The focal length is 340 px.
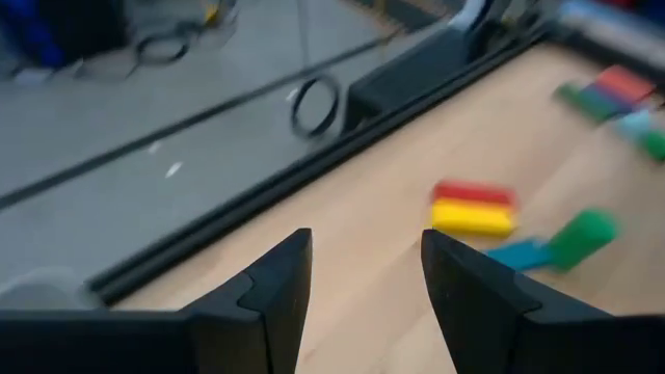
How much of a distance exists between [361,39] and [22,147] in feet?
6.099

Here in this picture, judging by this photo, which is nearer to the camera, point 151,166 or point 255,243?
point 255,243

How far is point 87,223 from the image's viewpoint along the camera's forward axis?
1228mm

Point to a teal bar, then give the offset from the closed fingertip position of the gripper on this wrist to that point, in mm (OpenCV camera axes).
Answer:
(519, 252), offset (153, 36, 187)

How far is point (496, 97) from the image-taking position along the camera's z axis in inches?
18.24

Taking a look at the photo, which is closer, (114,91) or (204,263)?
(204,263)

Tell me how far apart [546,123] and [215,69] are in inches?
71.26

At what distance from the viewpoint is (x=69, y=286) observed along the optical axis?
0.622ft

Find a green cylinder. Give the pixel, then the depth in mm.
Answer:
(582,236), 268 mm

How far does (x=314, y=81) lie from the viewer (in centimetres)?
146.8

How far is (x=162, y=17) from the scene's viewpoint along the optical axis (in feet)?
7.115

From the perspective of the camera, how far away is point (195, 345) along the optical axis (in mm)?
38

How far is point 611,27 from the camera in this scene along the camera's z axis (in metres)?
0.601

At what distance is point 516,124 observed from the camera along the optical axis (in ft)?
1.415

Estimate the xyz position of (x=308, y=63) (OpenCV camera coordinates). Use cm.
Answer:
(-15.8, -73.9, 196.2)

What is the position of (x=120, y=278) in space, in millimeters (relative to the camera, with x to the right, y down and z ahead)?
(-162, 67, 251)

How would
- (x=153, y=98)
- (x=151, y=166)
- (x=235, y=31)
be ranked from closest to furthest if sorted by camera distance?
(x=151, y=166) → (x=153, y=98) → (x=235, y=31)

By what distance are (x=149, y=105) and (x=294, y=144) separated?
76.8 cm

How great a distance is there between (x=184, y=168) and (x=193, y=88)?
0.561 meters
